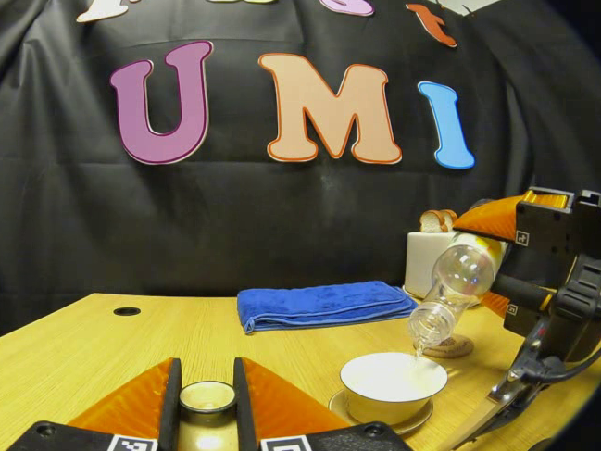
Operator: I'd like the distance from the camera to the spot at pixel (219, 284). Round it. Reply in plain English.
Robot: Maybe 62 cm.
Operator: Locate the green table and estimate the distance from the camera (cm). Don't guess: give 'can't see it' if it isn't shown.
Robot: can't see it
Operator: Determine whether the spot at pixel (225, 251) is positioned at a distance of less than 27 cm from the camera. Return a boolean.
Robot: False
